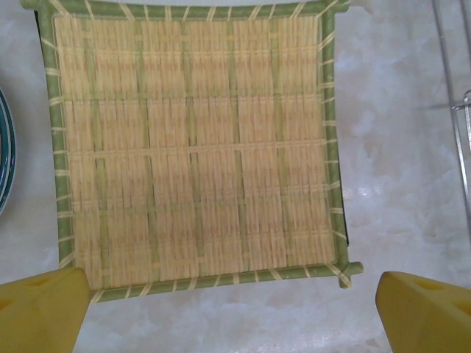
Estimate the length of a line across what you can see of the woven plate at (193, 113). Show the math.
Physical size: about 20.9 cm
Edge pixels: (54, 151), (336, 137)
Size in pixels = sqrt((336 - 54)^2 + (151 - 137)^2) = 282 px
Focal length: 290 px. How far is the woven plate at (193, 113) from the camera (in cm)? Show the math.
Depth = focal length * physical size / size in pixels = 290 * 20.9 / 282 = 21.5 cm
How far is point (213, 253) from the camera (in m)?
0.22
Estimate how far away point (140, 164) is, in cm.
21.4
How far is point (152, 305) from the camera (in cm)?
23.8
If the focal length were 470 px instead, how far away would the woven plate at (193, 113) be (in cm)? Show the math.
Depth = focal length * physical size / size in pixels = 470 * 20.9 / 282 = 34.8 cm
